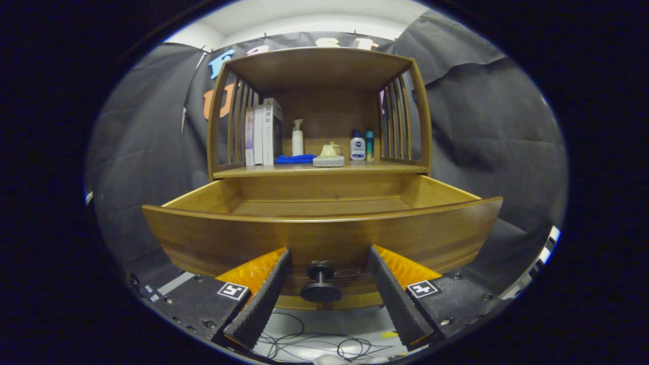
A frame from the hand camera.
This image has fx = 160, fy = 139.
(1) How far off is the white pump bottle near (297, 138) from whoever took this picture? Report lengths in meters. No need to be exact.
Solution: 0.61 m
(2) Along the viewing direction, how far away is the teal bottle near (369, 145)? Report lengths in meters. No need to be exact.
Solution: 0.65 m
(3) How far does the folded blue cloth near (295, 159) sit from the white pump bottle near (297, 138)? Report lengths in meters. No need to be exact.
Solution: 0.14 m
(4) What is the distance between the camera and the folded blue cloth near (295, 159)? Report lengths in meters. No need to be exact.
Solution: 0.53 m
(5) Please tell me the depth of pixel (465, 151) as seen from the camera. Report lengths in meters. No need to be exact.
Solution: 0.57 m
